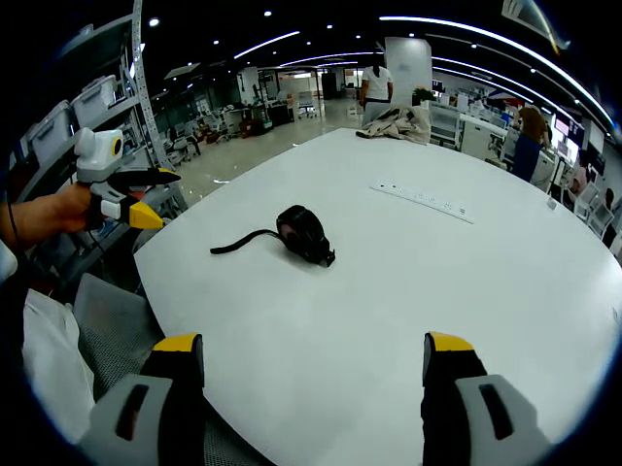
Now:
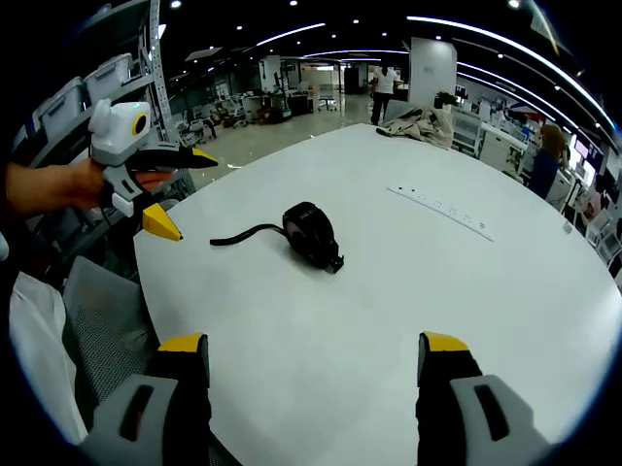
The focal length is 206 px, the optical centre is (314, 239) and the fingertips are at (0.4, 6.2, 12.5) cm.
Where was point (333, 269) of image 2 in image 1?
[326, 263]
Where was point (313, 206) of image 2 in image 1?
[303, 208]
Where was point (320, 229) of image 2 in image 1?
[311, 229]
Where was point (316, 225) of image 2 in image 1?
[307, 226]
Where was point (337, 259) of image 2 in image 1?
[329, 254]
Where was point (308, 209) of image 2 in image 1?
[299, 211]
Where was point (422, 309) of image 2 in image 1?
[414, 298]
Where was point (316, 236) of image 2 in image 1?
[308, 235]
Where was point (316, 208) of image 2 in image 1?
[306, 209]
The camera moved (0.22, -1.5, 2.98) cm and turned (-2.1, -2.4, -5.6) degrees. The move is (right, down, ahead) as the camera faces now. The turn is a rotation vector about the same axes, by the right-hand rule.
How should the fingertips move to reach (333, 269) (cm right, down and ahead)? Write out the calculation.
Same point in image 1: (326, 263)
Lens distortion: small
With the camera's turn undone = (326, 263) rotated by (2.1, 2.4, 5.6) degrees = (333, 257)
Disparity in y = 257 - 269 = -12 px
Pixels from centre = 257 - 239 = 18 px
Depth = (focal length * move down - pixels from centre * move ahead) / disparity = (206 * (-1.5) - 18 * 2.98) / (-12) = (-309 - 53.64) / (-12) = -362.64 / (-12) = 30.2 cm
Right of the camera = (x - centre x) * depth / focal length = (333 - 314) * 30.2 / 206 = 2.8 cm
Down from the camera = (y - centre y) * depth / focal length = (269 - 239) * 30.2 / 206 = 4.4 cm
From the fingertips = (right, down, depth) - fingertips = (2.8, 4.4, 30.2) - (0.4, 6.2, 12.5) = (2.4, -1.8, 17.7) cm
Between the fingers? no
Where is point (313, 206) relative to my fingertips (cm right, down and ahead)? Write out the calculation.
Same point in image 1: (303, 208)
Lens distortion: small
With the camera's turn undone = (303, 208) rotated by (2.1, 2.4, 5.6) degrees = (315, 200)
Disparity in y = 200 - 206 = -6 px, too small to triangulate
Depth by eye: about 30.0 cm
Right of the camera = (x - centre x) * depth / focal length = (313 - 314) * 30.0 / 206 = -0.1 cm
Down from the camera = (y - centre y) * depth / focal length = (206 - 239) * 30.0 / 206 = -4.8 cm
From the fingertips = (right, down, depth) - fingertips = (-0.1, -4.8, 30.0) - (0.4, 6.2, 12.5) = (-0.5, -11.0, 17.5) cm
Between the fingers? no
